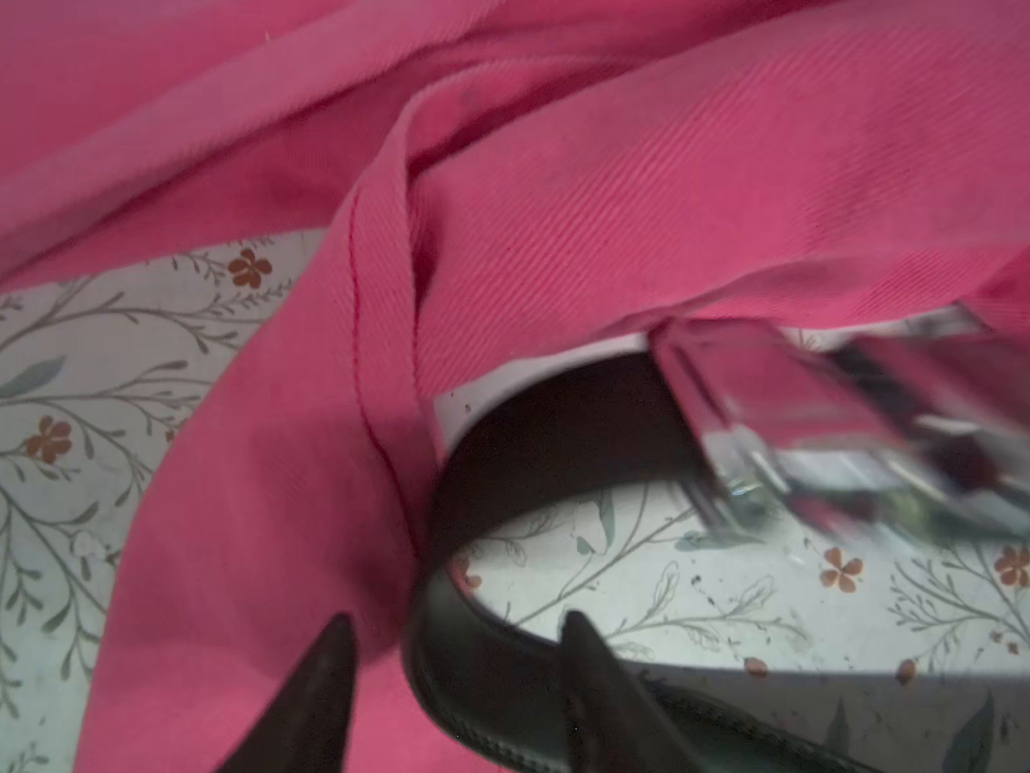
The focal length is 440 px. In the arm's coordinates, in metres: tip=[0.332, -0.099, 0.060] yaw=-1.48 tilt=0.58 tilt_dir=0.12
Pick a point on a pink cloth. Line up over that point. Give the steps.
Pink cloth: at (573, 169)
Spot straight below the gripper: (466, 563)
Offset right in the picture ~ 0.022 m
Offset up in the picture ~ 0.090 m
Picture right, in the arm's axes = (cos(yaw), sin(yaw)) = (cos(-1.48), sin(-1.48)) = (0.091, -0.996)
Picture up, in the arm's axes = (-sin(yaw), cos(yaw)) = (0.996, 0.091)
Move = offset right * picture right + offset up * picture up = 0.022 * (0.091, -0.996) + 0.090 * (0.996, 0.091) = (0.092, -0.014) m
Target = tip + move = (0.332, -0.099) + (0.092, -0.014) = (0.424, -0.113) m
Length of the move = sqrt(0.092**2 + (-0.014)**2) = 0.093 m
Lined up already (within 0.02 m)? 0.093 >= 0.02, so no
